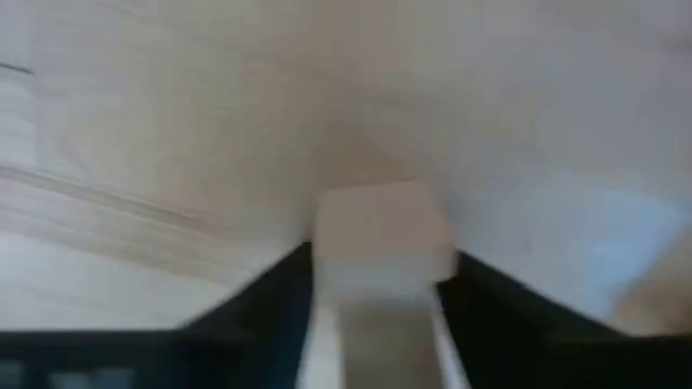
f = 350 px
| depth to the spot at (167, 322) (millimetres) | 124 |
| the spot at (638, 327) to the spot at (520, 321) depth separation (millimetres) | 65 |
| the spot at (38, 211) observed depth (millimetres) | 104 |
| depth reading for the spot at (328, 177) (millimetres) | 102 |
